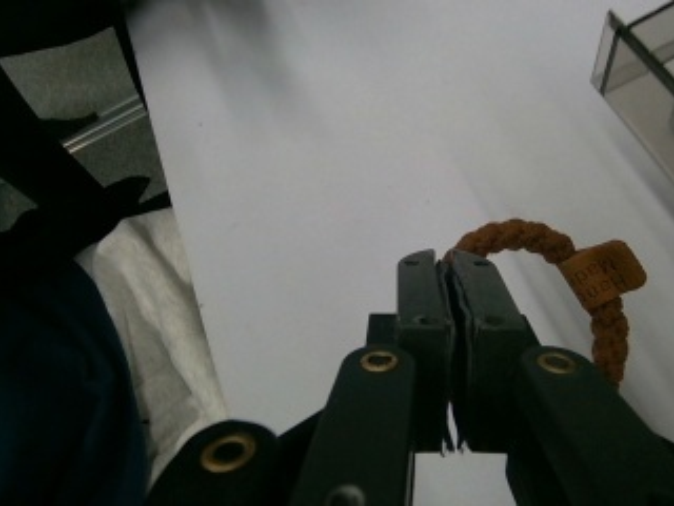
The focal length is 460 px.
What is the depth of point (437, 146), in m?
0.243
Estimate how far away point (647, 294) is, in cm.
19.5
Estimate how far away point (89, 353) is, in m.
0.335
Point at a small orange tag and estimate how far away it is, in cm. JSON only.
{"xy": [605, 277], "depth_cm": 9.3}
